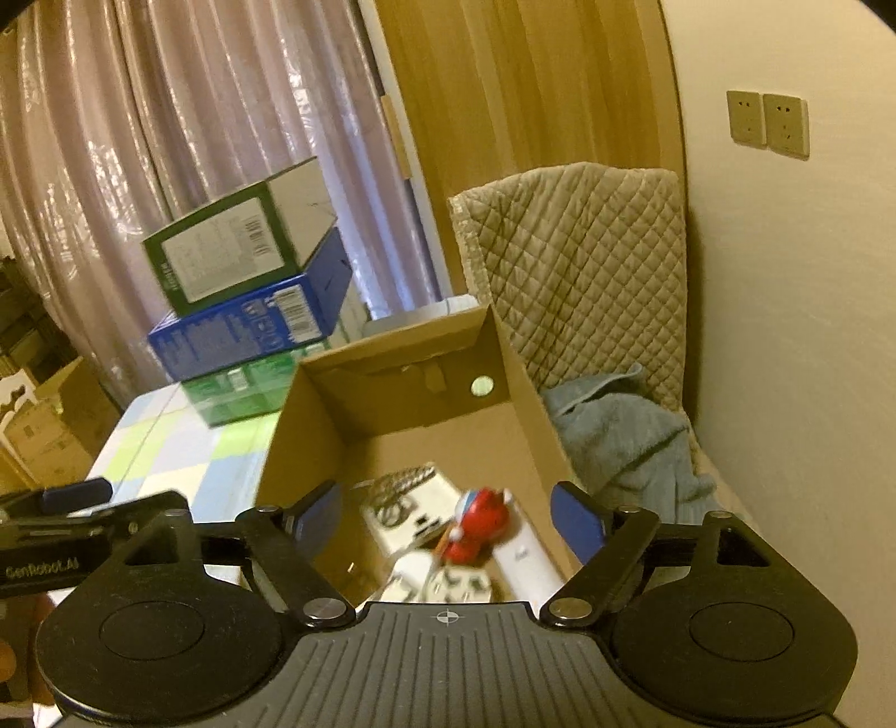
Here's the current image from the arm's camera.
Q: To centre the grey cloth at x=626, y=448 in the shot, which way should the camera pan, left or right?
A: Right.
Q: If the grey cloth at x=626, y=448 were dragged vertically to the bottom of the photo, would the bottom-right quarter contain it?
A: Yes.
